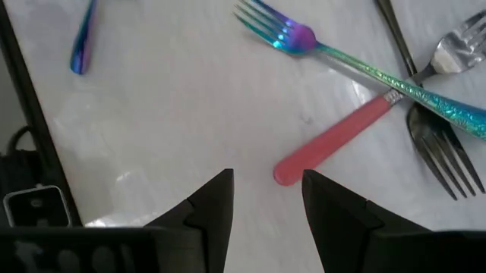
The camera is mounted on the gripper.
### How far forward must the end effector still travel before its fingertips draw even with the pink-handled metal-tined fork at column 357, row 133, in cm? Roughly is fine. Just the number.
7

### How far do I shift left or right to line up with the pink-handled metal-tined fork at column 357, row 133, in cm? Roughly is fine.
7 to the right

